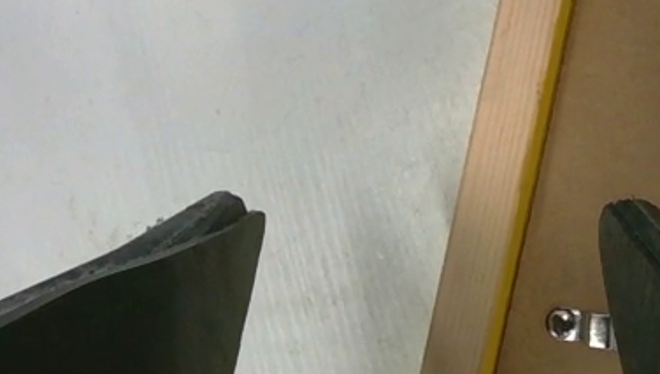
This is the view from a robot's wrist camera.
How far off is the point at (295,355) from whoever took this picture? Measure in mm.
Estimated at 225 millimeters.
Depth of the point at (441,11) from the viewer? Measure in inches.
Approximately 7.7 inches.
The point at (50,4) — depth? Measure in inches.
It's 10.9 inches away.
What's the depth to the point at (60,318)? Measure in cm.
The camera is 9.2 centimeters from the point at (60,318).
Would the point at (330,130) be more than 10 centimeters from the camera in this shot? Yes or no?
Yes.
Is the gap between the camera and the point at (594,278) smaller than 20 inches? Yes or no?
Yes.
